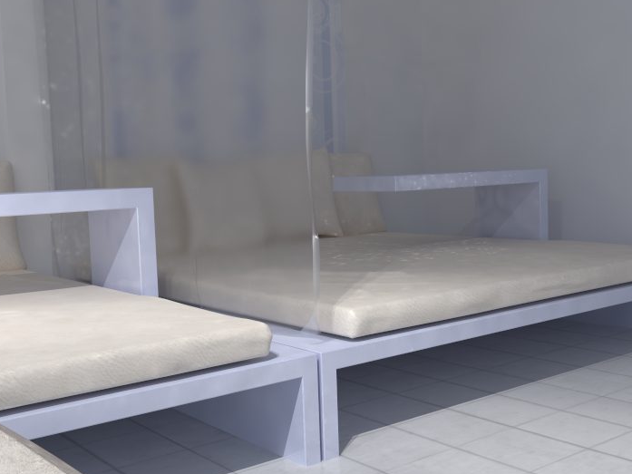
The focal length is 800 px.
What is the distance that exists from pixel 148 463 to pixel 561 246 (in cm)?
219

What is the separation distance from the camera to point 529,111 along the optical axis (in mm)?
4643

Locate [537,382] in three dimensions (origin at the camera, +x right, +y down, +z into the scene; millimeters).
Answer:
(793, 521, 2930)

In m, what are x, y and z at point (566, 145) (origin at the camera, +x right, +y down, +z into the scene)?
(1.37, -0.50, 4.48)

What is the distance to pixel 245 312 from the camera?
241 cm

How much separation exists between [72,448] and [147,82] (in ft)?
4.19

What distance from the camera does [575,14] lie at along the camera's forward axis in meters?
4.37

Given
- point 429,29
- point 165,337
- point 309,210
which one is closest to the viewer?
point 165,337

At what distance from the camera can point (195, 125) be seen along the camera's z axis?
8.40 ft

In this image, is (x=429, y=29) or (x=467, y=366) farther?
(x=429, y=29)

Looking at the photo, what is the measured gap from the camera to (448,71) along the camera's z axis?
5.08m

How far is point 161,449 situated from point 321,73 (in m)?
3.16

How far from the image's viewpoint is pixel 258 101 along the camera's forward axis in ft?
7.48

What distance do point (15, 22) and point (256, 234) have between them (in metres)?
1.96

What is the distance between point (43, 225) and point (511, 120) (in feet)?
8.85

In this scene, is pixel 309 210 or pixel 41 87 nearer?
pixel 309 210

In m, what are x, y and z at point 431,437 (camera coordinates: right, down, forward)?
(0.33, 0.58, 2.36)

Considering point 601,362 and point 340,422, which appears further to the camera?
point 601,362

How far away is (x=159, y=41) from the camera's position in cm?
274

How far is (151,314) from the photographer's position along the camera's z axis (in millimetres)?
2218

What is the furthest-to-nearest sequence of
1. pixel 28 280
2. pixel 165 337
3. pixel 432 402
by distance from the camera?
pixel 28 280 > pixel 432 402 > pixel 165 337

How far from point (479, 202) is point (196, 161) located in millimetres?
2203

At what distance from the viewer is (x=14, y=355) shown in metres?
1.77
